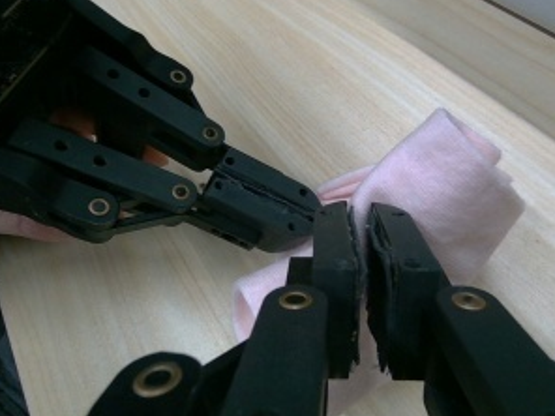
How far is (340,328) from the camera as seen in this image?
70mm

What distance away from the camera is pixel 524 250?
0.133 meters

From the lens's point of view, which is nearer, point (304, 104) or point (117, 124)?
point (117, 124)

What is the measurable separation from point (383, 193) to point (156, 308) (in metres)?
0.114

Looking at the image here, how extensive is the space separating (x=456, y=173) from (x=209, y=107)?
0.498ft

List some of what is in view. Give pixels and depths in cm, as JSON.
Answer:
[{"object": "cloth", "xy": [450, 188], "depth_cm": 8.3}]

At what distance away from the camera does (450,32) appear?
0.600 ft

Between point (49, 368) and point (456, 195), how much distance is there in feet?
0.551

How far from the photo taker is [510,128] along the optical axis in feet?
0.503

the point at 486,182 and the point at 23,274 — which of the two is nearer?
the point at 486,182

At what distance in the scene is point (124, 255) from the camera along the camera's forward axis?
184 millimetres

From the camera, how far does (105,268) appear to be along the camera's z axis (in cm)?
18.4

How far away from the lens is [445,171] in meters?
0.084

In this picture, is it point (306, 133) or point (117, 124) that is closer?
point (117, 124)

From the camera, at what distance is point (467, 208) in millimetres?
84

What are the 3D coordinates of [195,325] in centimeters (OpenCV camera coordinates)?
(-3.0, 4.5, 15.9)

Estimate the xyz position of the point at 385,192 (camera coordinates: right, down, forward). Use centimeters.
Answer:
(2.4, -0.4, 9.0)

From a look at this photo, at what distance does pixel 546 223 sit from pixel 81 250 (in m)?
0.191
